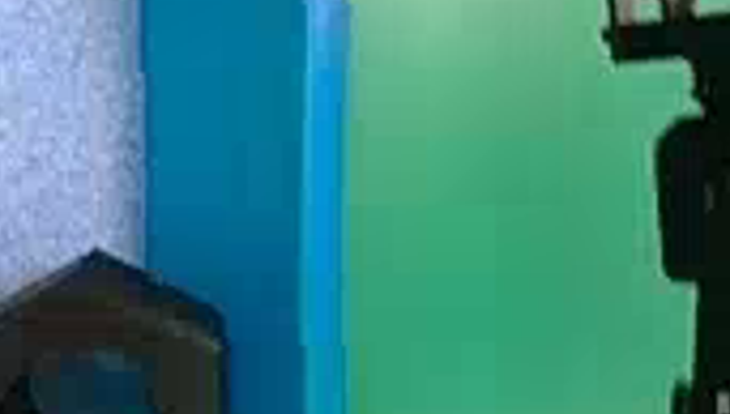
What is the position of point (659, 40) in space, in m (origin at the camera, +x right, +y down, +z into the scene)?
(0.081, -0.046, 0.248)

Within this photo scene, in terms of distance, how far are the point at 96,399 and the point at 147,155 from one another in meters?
0.097

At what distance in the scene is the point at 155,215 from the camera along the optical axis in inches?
14.59

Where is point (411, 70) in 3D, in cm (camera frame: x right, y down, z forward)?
(2.6, -7.3, 49.8)

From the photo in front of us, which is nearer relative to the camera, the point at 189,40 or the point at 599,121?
the point at 189,40

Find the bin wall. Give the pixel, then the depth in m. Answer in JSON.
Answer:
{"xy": [232, 117], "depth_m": 0.337}

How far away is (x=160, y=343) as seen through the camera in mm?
306

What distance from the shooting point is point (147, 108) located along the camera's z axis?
1.215ft

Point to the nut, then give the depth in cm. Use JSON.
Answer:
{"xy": [61, 305], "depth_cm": 30.4}

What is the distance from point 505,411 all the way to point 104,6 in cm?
34.8

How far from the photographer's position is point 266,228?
1.074ft

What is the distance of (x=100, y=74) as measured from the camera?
14.14 inches

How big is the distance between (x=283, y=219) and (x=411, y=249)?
19.3 cm

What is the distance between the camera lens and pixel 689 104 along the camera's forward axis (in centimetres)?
71.4

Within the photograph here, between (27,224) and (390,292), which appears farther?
(390,292)

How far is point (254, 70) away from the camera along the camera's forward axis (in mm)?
327

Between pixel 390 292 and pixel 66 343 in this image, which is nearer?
pixel 66 343

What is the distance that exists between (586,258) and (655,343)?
0.129m

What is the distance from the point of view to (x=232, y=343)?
344 millimetres
